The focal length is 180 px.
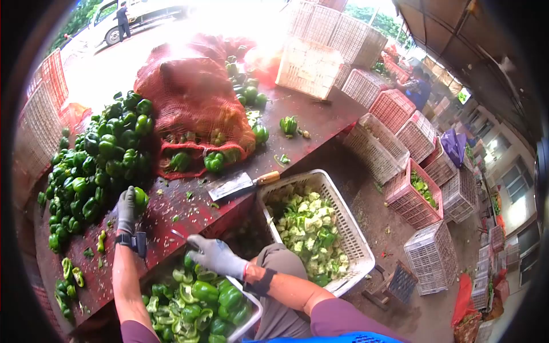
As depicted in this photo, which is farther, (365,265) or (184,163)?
(365,265)

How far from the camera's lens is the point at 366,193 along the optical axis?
3.816ft

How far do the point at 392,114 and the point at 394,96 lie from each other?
0.601ft

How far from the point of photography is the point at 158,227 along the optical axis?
1.516ft

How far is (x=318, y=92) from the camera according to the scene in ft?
3.13

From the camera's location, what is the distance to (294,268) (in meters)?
0.44

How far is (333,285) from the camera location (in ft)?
2.20

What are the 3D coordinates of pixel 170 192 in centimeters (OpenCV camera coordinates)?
(-38.8, 3.6, 53.1)

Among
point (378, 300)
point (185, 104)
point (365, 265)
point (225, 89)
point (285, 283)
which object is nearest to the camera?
point (285, 283)

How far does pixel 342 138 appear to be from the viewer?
48.55 inches

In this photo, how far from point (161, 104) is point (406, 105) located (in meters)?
1.80

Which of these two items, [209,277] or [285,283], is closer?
[285,283]

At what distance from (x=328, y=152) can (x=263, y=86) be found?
2.062ft

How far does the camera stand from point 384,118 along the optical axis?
1.34 meters

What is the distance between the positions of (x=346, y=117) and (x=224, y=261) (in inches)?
41.81

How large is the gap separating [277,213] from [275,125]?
40.3 centimetres

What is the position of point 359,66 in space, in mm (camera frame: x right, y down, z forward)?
(752, -1110, 1292)

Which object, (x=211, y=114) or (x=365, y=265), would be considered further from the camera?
(x=365, y=265)

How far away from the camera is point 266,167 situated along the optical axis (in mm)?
663

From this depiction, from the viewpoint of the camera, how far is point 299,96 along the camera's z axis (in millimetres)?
972

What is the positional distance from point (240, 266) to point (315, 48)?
4.846 feet

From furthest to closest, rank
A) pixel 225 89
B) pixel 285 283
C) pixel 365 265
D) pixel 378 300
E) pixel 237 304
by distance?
pixel 378 300 > pixel 365 265 > pixel 225 89 > pixel 237 304 > pixel 285 283

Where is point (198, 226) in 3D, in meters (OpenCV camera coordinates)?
(-0.261, 0.139, 0.500)
